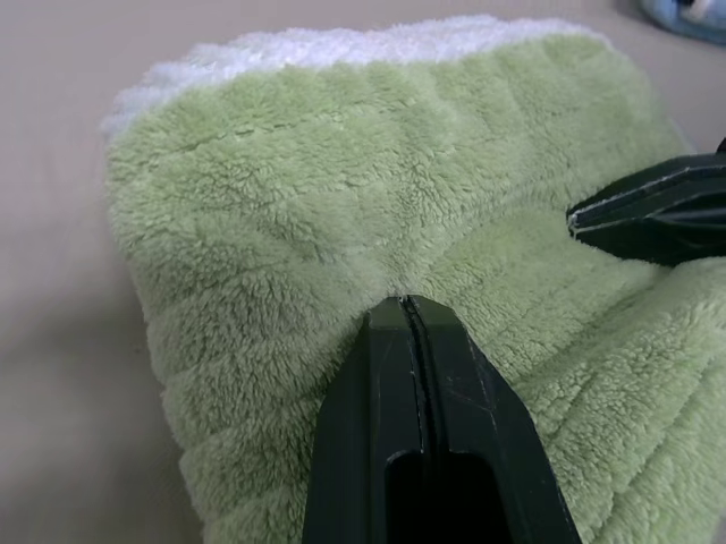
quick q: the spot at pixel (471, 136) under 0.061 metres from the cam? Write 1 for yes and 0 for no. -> 0
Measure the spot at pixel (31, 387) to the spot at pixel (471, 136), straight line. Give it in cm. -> Close to 11.4 centimetres.
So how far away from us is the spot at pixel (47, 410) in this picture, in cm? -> Approximately 8.6 centimetres.
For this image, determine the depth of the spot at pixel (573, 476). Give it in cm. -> Around 7.0 centimetres.
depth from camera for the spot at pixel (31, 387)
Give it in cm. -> Estimated at 8.9 centimetres.
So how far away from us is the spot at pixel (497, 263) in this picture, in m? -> The camera is 0.109 metres from the spot at pixel (497, 263).
